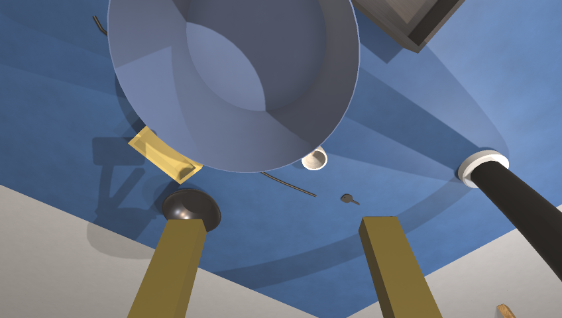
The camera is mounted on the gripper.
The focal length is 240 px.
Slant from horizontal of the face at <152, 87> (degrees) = 90
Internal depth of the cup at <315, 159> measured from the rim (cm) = 4.1
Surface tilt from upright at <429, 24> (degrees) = 0
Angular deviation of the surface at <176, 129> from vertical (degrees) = 0
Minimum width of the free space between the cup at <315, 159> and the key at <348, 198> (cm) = 13.1
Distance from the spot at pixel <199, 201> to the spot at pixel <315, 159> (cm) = 30.8
